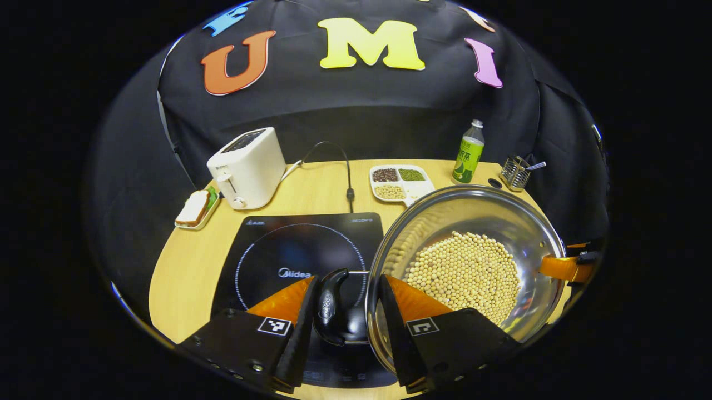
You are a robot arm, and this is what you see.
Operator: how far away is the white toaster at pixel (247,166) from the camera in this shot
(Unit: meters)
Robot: 0.299 meters
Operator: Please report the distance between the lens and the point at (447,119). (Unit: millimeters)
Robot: 490 millimeters
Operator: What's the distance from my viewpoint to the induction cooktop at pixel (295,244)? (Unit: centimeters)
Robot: 24.8 centimeters
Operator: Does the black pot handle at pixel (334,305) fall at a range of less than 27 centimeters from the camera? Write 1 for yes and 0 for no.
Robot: 1
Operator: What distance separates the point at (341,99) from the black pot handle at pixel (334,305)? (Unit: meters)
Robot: 0.551 meters
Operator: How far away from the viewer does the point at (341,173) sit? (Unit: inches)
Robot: 18.8 inches
